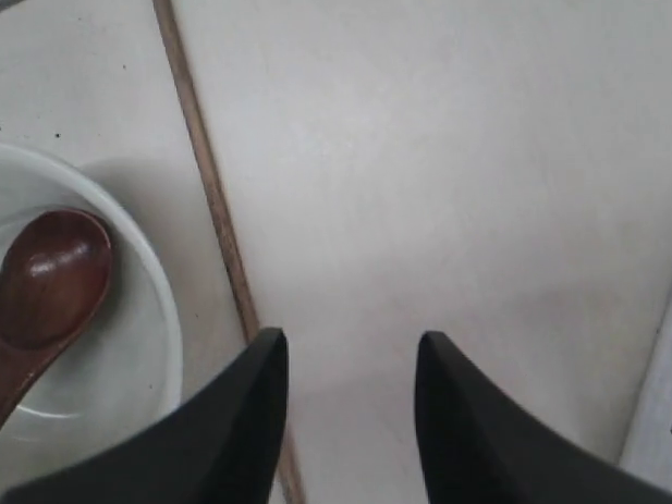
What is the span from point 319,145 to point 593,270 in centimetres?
10.9

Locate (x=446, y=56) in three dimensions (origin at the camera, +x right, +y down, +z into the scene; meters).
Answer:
(0.040, -0.071, 0.193)

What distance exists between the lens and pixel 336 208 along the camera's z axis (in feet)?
0.656

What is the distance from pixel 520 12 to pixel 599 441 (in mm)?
158

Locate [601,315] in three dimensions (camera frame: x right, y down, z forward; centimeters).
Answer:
(9.6, 2.3, 19.6)

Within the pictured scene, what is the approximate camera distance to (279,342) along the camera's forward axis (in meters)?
0.109

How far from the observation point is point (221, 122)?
7.90 inches

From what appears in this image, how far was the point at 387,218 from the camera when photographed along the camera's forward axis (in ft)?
0.653

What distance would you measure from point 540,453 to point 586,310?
141 mm

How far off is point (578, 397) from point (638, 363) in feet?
0.081

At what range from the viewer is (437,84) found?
0.194 meters

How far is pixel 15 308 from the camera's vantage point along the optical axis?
182 mm

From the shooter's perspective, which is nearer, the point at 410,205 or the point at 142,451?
the point at 142,451

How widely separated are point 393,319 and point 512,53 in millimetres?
106

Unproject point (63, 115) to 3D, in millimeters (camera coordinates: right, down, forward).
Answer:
(-103, -52, 204)

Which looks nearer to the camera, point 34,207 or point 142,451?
point 142,451

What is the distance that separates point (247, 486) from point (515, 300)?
5.63 inches

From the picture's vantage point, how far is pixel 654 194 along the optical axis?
192mm

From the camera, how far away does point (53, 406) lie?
0.208 m

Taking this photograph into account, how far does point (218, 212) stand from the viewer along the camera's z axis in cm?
20.3
